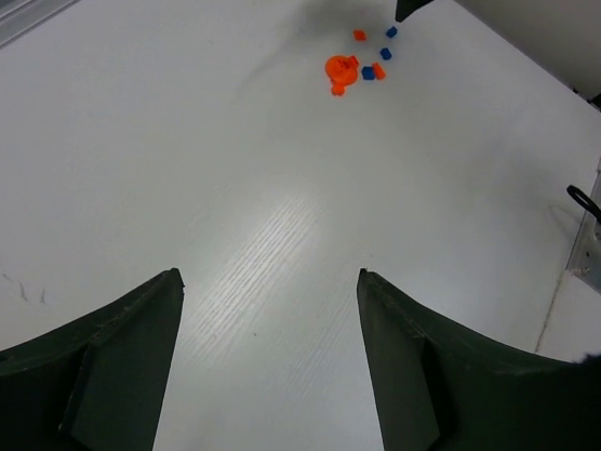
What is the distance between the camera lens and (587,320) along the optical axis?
546mm

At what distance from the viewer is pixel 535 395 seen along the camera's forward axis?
0.047 meters

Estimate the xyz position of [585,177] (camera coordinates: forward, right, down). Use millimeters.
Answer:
(649, 430, -72)

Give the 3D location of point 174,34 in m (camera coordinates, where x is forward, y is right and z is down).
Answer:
(0.527, -0.159, -0.241)

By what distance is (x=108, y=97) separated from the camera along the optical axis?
0.470m

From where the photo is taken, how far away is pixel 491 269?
1.752 feet

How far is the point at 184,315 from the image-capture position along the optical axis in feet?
1.337

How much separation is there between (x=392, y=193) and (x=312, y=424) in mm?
284

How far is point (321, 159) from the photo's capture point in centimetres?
52.1

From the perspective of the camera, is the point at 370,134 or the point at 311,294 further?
the point at 370,134

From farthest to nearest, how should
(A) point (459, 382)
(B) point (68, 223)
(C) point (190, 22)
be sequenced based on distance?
(C) point (190, 22) > (B) point (68, 223) > (A) point (459, 382)

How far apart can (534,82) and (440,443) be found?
0.769 m

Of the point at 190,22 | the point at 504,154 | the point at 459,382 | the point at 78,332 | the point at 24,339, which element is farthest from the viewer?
the point at 504,154

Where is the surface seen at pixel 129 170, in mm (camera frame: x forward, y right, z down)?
(445, -183, -59)

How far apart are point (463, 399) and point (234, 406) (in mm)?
365

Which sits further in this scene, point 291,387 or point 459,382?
point 291,387

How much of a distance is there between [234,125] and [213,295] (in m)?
0.205

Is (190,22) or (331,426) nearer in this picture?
(331,426)

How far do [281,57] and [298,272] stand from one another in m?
0.293

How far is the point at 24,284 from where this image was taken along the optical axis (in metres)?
0.376

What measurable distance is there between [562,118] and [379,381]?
28.52 inches

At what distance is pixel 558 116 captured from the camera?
2.245 ft

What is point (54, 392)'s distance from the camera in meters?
0.068
